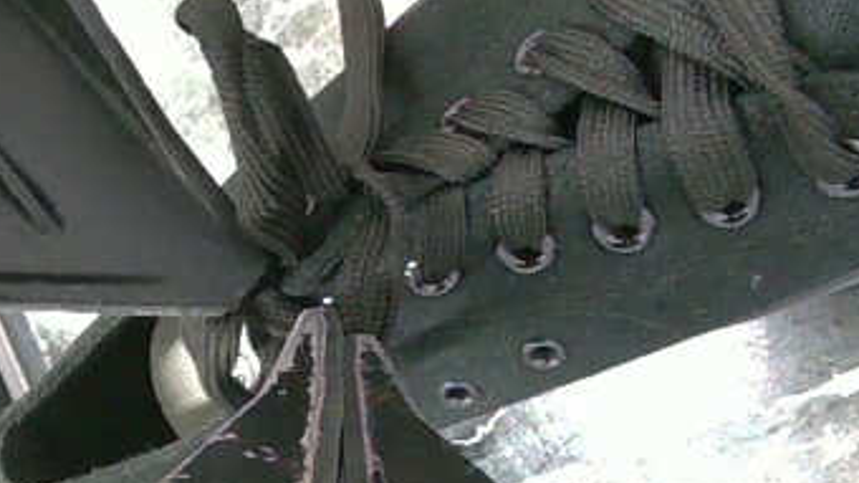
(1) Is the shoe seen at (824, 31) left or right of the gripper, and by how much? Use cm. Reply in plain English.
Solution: The lateral offset of the shoe seen at (824, 31) from the gripper fingertips is 6.8cm right.
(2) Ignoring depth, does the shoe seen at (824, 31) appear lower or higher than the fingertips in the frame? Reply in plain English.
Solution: The shoe seen at (824, 31) is higher in the frame.
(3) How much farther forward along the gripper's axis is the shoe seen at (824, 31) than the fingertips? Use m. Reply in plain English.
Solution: For the fingertips to be even with the shoe seen at (824, 31), the arm must advance 0.027m.
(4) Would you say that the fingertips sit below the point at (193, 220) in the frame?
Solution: Yes.
